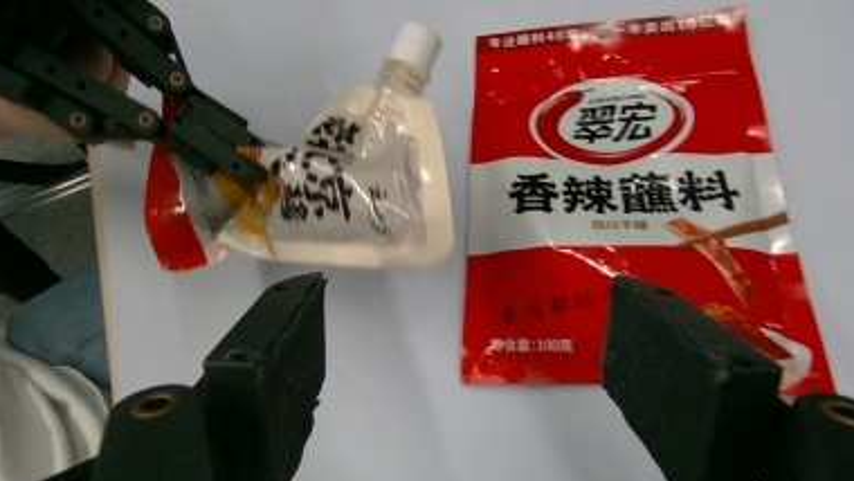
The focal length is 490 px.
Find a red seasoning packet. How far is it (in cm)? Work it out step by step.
Position in the image: (625, 160)
Opposite edges: (470, 200), (783, 200)
Size in pixels = 783 - 470 = 313 px
Actual size ≈ 15.5 cm
Depth = focal length · actual size / size in pixels = 490 · 15.5 / 313 = 24.3 cm
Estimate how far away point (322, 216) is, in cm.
18.9
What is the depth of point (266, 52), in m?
0.356
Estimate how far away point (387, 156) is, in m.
0.181
